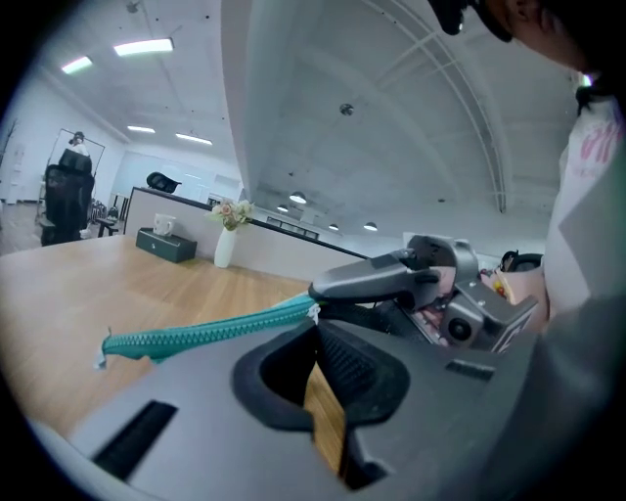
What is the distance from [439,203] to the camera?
3495 mm

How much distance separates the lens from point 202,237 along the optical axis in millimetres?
602

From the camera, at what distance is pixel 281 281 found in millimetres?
708

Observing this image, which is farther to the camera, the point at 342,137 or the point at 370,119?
the point at 342,137

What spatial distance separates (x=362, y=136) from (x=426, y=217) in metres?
3.620

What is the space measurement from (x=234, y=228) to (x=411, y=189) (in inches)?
182.30

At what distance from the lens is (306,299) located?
0.112 metres

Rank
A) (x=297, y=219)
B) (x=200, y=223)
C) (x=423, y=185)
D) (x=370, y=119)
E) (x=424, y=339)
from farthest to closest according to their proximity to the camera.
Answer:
(x=297, y=219) → (x=423, y=185) → (x=370, y=119) → (x=200, y=223) → (x=424, y=339)

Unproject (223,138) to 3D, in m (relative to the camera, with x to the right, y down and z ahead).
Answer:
(-2.326, -2.886, 2.954)

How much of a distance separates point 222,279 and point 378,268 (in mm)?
547

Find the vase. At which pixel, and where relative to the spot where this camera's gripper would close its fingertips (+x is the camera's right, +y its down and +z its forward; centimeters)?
(225, 248), offset (-39.4, -5.9, 48.7)

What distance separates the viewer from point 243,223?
0.626 meters

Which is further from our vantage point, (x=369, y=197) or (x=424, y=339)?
(x=369, y=197)

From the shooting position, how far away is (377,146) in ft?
8.776

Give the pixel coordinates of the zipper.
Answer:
(206, 334)

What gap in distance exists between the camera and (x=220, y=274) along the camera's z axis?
1.715 feet

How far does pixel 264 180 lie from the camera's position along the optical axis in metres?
5.119

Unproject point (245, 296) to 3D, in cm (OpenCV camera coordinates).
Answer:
(-21.4, 15.0, 43.6)

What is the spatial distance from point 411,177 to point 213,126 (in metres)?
5.077
